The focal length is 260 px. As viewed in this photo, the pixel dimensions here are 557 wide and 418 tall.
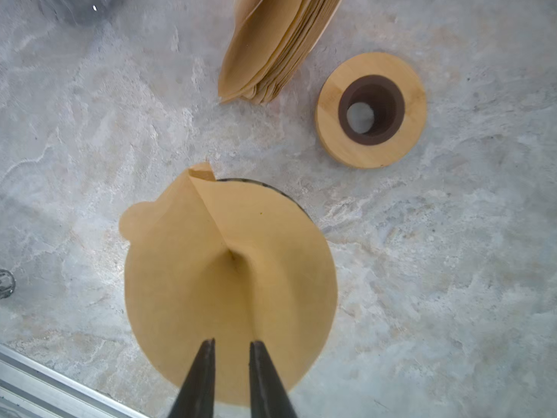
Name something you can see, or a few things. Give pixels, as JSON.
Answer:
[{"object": "brown paper coffee filter", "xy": [230, 282]}, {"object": "loose wooden ring", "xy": [372, 109]}]

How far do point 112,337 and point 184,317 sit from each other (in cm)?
22.4

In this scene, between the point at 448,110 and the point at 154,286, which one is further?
the point at 448,110

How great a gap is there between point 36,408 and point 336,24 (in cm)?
53.4

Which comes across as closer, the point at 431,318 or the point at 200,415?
the point at 200,415

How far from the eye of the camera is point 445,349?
0.313 meters

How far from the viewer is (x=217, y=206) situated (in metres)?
0.124

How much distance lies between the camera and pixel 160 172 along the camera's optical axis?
26.5 centimetres

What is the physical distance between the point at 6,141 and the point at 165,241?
0.972 ft

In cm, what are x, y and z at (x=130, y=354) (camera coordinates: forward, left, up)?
(27.2, 17.2, -16.0)

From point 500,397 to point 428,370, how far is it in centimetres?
7.9

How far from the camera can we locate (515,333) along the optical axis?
32.0 centimetres

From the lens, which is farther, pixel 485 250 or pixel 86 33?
pixel 485 250

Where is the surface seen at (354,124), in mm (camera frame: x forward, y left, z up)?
(287, -76, 83)

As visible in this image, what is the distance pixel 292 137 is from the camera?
11.04 inches

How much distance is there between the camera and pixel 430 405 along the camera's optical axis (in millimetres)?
315

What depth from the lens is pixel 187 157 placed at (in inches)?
10.54

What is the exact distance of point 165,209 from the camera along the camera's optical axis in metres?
0.106
